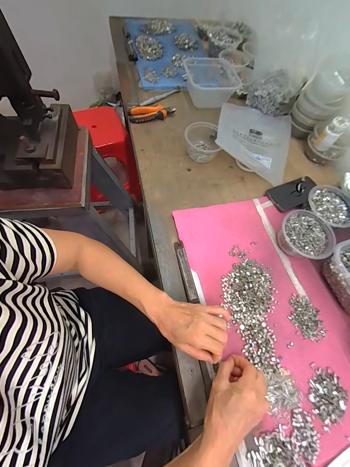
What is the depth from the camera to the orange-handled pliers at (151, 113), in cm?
60.1
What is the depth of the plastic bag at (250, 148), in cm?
55.3
